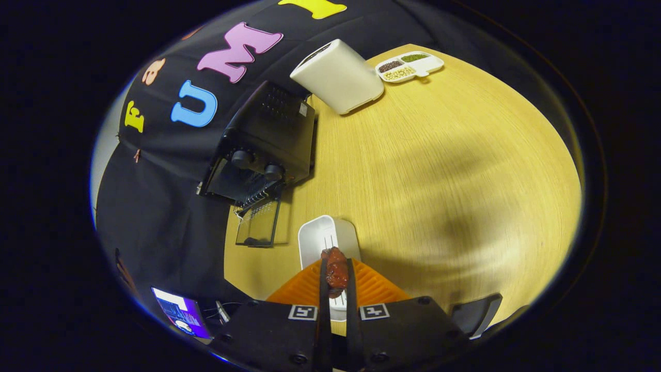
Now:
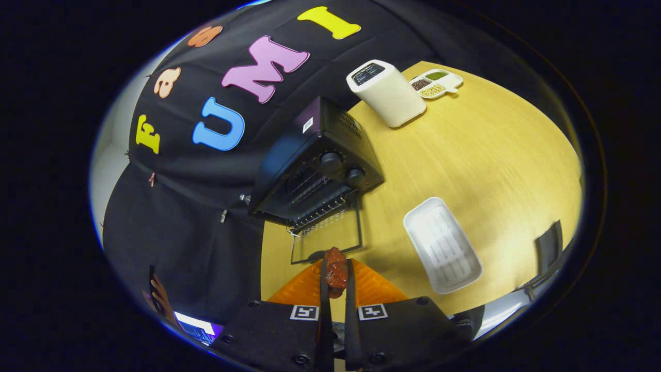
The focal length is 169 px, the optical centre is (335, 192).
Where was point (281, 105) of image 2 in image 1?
[252, 84]
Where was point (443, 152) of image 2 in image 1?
[377, 152]
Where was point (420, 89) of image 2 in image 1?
[386, 71]
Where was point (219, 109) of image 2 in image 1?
[194, 90]
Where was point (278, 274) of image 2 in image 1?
[234, 249]
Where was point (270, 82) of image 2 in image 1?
[242, 63]
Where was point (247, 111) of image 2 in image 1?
[219, 90]
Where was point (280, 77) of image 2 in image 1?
[251, 58]
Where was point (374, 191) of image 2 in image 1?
[304, 186]
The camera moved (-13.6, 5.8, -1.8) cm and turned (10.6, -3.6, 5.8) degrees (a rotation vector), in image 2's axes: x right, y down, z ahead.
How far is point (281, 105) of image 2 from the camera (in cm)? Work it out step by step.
Same point in image 1: (252, 84)
Lens distortion: too large to triangulate
Depth by eye ≈ 66.2 cm
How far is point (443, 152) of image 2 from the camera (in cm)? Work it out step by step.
Same point in image 1: (377, 152)
Lens distortion: too large to triangulate
Depth by eye ≈ 27.8 cm
